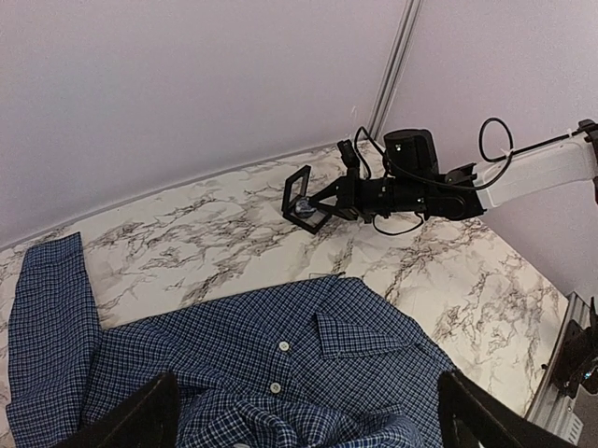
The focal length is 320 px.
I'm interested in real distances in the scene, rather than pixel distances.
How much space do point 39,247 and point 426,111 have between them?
0.918 meters

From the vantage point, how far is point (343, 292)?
0.445 metres

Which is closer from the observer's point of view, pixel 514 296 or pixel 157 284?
pixel 157 284

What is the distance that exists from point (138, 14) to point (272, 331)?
0.495m

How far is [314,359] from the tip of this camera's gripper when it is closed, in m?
0.301

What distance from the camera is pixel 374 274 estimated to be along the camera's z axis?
508mm

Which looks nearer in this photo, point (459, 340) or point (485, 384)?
point (485, 384)

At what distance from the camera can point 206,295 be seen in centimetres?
41.9

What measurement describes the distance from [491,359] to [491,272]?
0.708 feet

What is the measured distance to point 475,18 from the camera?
1.827ft

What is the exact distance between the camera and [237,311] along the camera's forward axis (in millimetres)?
375

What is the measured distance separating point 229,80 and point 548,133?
0.684 m

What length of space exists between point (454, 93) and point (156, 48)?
2.219ft

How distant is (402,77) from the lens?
2.572 feet

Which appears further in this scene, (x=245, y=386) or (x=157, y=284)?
(x=157, y=284)

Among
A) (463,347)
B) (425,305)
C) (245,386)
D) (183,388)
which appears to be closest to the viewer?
(183,388)

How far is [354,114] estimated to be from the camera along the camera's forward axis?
823 millimetres

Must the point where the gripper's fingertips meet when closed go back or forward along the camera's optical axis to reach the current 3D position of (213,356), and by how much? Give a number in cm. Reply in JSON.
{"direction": "forward", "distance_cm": 25.5}

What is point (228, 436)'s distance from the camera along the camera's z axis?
17.4 centimetres

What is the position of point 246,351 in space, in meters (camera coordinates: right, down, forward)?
(-0.070, 0.144, 0.351)

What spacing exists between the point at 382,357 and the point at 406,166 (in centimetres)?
26.8

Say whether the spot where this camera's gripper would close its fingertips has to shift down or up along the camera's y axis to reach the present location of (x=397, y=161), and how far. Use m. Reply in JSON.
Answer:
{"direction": "up", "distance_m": 0.151}

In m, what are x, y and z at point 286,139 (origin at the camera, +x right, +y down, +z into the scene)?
(-0.045, -0.214, 0.724)

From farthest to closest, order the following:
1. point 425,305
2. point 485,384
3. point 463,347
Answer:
1. point 425,305
2. point 463,347
3. point 485,384

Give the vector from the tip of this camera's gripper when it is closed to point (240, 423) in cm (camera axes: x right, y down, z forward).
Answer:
(-4.4, 7.5, 8.6)

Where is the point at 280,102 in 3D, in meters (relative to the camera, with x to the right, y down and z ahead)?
(-0.053, -0.276, 0.642)

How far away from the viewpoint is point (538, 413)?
1.139 ft
